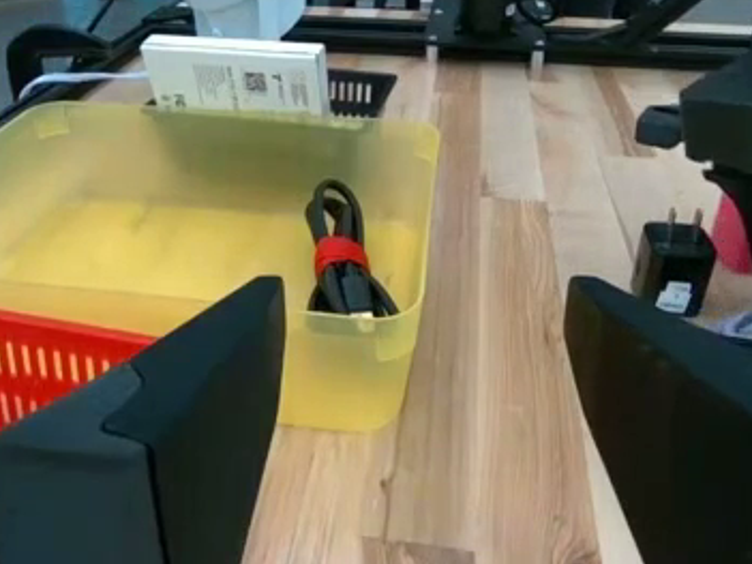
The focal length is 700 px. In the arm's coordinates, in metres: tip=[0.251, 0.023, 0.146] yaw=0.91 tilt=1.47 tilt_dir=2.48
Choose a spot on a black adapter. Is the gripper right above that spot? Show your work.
Black adapter: pixel (673, 266)
Spot straight below the gripper: below the image
Error right in the image ≈ 0.145 m
Error up in the image ≈ 0.209 m
Image right, in the arm's axes = (cos(yaw), sin(yaw)) = (cos(0.91), sin(0.91)) = (0.614, 0.790)
Image up, in the arm's axes = (-sin(yaw), cos(yaw)) = (-0.790, 0.614)
Move = error right · image right + error up · image up = 0.145 · (0.614, 0.790) + 0.209 · (-0.790, 0.614) = (-0.076, 0.243) m
Goal = tip + move = (0.251, 0.023) + (-0.076, 0.243) = (0.175, 0.266) m
Length of the move = √((-0.076)² + 0.243²) = 0.255 m
Lined up (within 0.02 m)? 0.255 ≥ 0.02, so no
